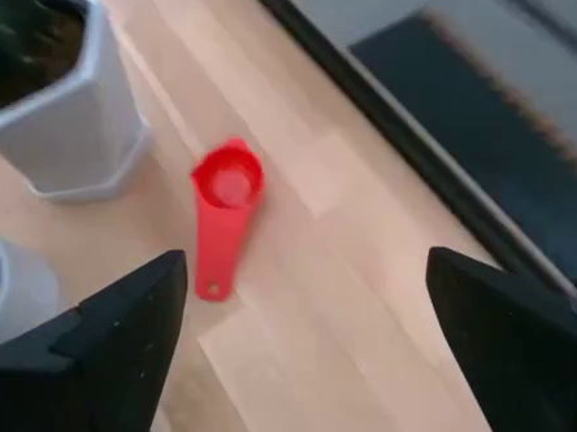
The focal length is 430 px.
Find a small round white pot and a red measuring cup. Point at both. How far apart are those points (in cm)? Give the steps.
Small round white pot: pixel (26, 302), depth ≈ 30.5 cm
Red measuring cup: pixel (228, 174), depth ≈ 36.8 cm
Difference in the image plane ≈ 17.0 cm
Depth difference = 36.8 - 30.5 = 6.3 cm
Distance = √(difference in the image plane² + depth difference²) = √(17.0² + 6.3²) = 18.1 cm
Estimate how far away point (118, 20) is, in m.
0.469
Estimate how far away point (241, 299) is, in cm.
34.2
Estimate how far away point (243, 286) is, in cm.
34.6
